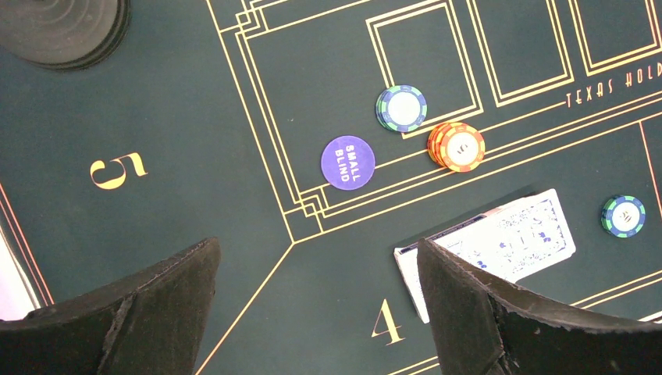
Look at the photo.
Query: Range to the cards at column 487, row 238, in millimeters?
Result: Roughly 293 mm from the viewpoint.
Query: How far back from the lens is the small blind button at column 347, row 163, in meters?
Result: Somewhere near 0.293 m.
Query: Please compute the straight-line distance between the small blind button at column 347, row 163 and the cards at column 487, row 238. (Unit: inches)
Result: They're about 5.5 in apart.
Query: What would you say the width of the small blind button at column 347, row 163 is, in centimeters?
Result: Around 4.8 cm across.
